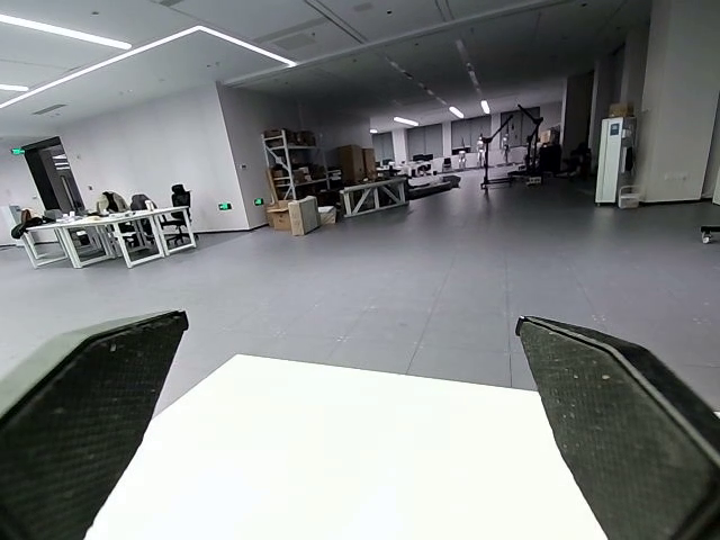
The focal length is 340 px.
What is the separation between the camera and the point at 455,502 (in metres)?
0.315

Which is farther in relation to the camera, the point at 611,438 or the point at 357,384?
the point at 357,384

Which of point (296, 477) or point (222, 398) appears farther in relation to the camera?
point (222, 398)

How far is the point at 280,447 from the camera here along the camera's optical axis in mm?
406

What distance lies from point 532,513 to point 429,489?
3.53 inches

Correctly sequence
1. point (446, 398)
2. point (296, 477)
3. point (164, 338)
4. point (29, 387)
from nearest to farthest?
point (29, 387) → point (164, 338) → point (296, 477) → point (446, 398)

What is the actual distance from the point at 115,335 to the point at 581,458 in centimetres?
10.1

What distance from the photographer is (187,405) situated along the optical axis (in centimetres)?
50.2

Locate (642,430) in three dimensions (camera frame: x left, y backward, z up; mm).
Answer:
(-46, -56, -22)

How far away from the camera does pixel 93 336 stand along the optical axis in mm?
66

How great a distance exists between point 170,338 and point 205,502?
1.125ft

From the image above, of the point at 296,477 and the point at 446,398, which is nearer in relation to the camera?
the point at 296,477

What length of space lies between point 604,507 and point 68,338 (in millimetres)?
109

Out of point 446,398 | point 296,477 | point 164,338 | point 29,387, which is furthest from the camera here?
point 446,398

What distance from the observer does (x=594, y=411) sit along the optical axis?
6.8 centimetres

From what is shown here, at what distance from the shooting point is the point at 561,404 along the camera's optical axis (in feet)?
0.257

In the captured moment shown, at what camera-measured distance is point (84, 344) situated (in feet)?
0.210

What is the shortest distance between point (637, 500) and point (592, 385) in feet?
0.065

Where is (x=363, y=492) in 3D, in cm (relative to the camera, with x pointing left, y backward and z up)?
(-0.4, -33.7, -19.4)

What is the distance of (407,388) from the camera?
47.4 cm

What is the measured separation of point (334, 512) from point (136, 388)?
0.307 metres

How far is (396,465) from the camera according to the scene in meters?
0.361

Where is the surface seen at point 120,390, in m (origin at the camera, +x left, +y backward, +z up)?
(0.050, -0.072, -0.020)
